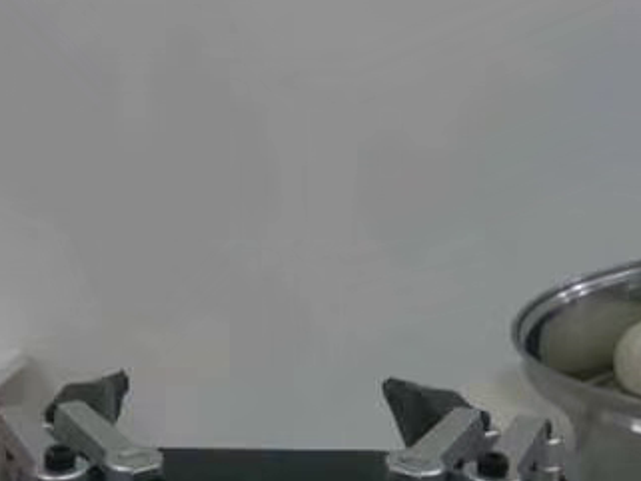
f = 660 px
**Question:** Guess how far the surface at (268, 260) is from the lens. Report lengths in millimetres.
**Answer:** 692

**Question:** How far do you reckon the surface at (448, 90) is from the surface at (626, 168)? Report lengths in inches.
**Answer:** 7.3

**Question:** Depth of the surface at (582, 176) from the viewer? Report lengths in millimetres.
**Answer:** 678

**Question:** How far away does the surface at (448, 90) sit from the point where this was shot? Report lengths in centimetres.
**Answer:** 66.7

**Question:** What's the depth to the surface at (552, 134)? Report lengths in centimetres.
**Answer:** 67.3

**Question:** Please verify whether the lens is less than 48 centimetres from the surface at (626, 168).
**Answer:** no

